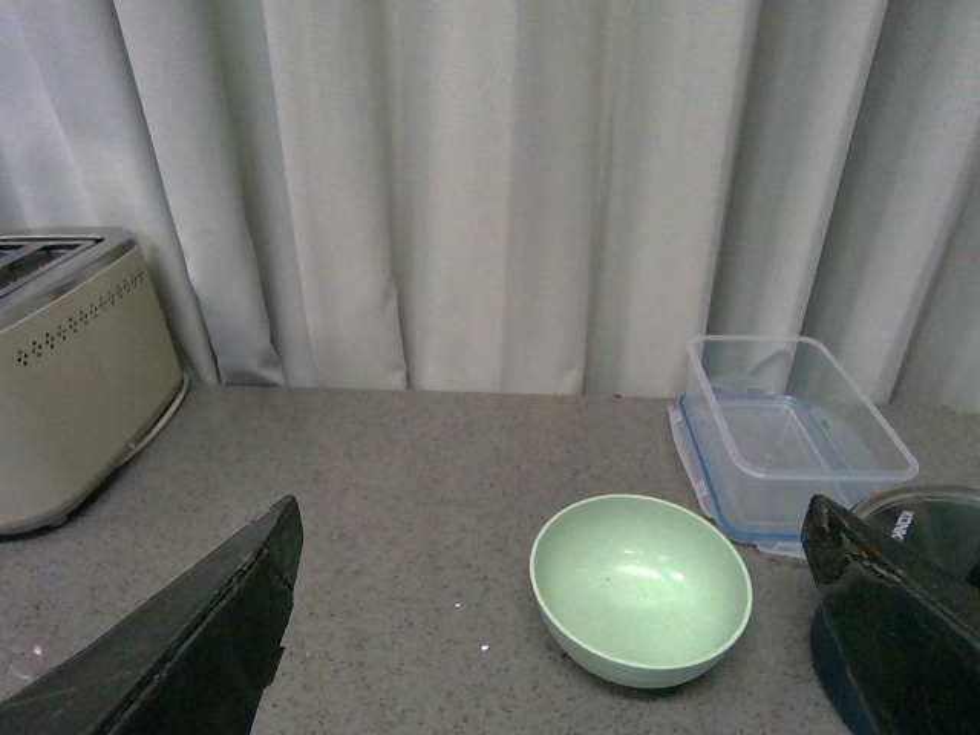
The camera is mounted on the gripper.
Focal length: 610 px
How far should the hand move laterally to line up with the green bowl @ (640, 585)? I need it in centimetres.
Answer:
right: 9.7
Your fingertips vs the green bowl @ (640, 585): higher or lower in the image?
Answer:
higher
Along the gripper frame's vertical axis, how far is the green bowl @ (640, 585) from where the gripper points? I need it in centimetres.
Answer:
down: 27.4
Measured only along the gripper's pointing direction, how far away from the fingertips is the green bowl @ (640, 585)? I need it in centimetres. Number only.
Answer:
22.2
